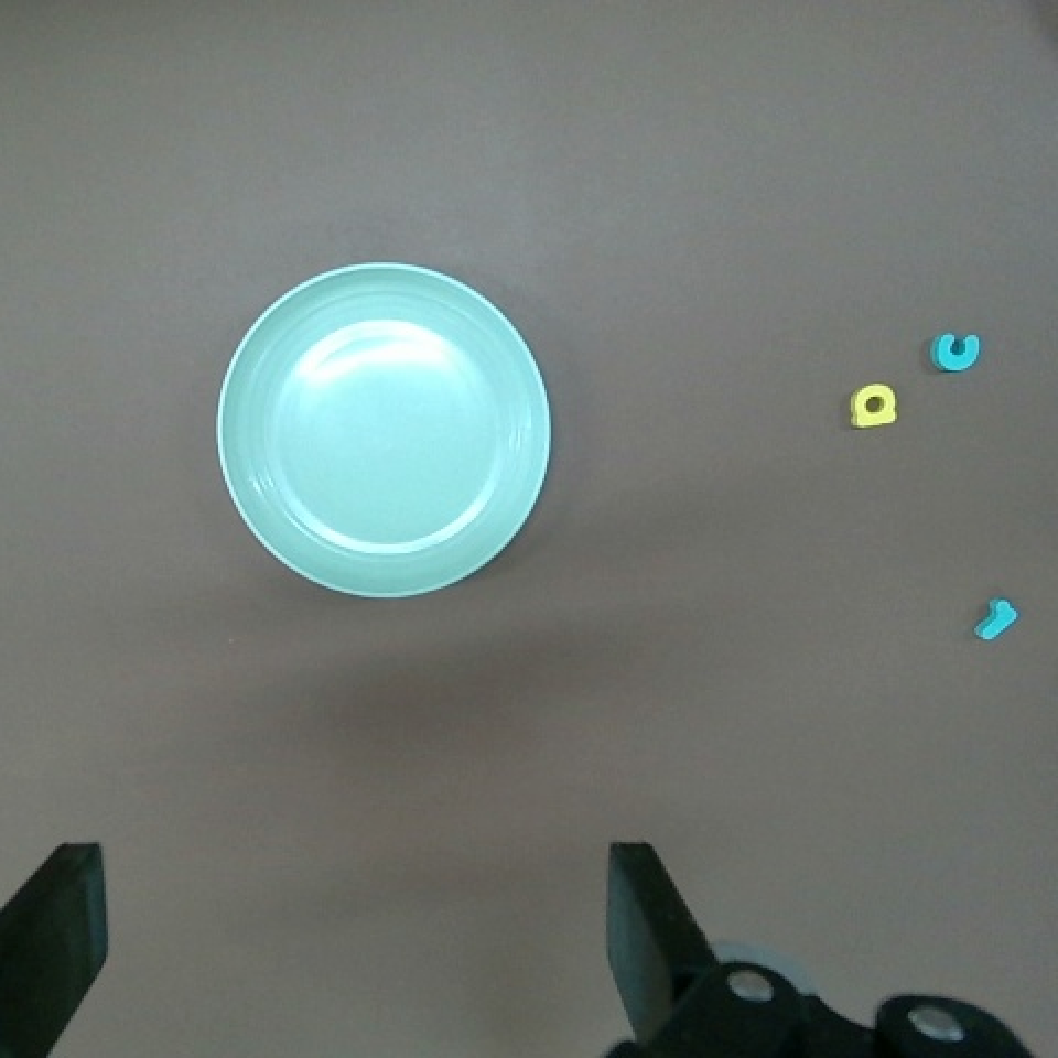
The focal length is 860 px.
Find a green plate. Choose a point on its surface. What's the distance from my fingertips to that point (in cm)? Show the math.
Where the fingertips would meet: at (358, 861), depth ≈ 16.4 cm
Green plate: at (384, 397), depth ≈ 52.3 cm
Ahead = object depth − fingertip depth = 52.3 − 16.4 = 35.9 cm
Right of the fingertips ≈ -0.7 cm
Down from the fingertips ≈ -14.8 cm
Total distance = √(ahead² + right² + down²) = √(35.9² + (-0.7)² + (-14.8)²) = 38.8 cm
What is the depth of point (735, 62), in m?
0.488
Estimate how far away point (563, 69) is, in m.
0.491
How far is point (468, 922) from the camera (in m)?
0.591
